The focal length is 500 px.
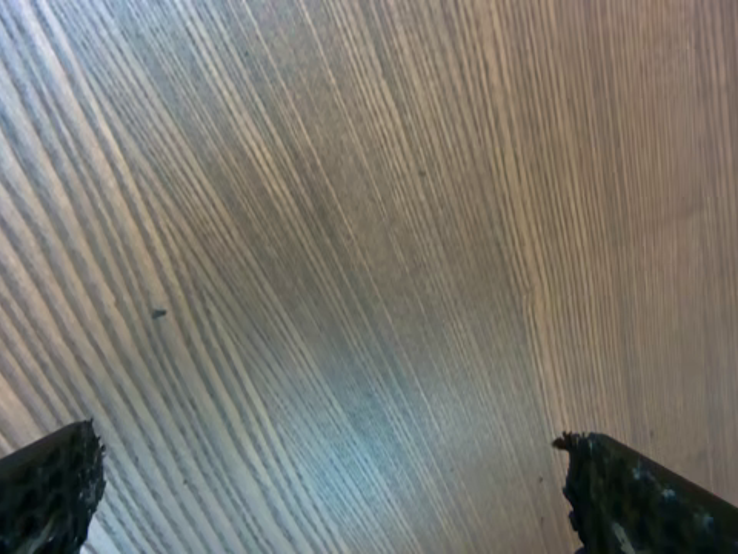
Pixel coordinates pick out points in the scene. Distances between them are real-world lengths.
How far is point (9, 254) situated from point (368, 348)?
134 millimetres

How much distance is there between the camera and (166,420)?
0.19m

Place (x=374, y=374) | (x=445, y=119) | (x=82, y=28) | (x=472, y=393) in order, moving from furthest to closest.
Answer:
(x=472, y=393)
(x=374, y=374)
(x=445, y=119)
(x=82, y=28)

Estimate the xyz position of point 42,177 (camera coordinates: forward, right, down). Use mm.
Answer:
(151, -103, -31)

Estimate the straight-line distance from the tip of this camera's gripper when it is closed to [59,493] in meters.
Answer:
0.05

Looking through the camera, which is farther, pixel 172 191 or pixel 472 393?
pixel 472 393

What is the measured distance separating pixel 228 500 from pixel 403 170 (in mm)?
160

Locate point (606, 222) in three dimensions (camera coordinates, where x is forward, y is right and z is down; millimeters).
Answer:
(227, 106, -24)

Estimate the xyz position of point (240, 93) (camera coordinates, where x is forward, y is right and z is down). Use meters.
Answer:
(0.161, -0.042, -0.060)

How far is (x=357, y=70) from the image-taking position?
17.0 cm

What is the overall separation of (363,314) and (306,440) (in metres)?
0.06

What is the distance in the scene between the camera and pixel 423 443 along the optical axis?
239mm

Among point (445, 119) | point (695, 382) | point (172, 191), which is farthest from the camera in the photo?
point (695, 382)

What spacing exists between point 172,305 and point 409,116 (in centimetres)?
11.0

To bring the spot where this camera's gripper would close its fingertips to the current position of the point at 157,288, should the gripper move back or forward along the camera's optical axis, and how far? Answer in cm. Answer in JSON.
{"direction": "forward", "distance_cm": 7.9}

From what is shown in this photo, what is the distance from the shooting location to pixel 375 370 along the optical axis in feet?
0.71

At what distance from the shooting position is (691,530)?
0.222 feet

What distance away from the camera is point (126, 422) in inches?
7.39

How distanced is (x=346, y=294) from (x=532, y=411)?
4.84 inches

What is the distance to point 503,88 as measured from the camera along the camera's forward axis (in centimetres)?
19.0

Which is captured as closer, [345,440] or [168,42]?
[168,42]

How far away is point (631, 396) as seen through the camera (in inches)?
10.79

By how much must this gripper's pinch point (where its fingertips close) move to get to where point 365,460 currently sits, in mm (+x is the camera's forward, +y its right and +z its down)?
(136, 4, 51)

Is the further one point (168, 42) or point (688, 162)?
point (688, 162)

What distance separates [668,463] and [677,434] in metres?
0.02

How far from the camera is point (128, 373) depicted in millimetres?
181

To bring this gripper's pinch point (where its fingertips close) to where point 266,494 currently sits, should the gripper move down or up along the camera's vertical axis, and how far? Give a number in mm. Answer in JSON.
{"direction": "down", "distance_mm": 63}
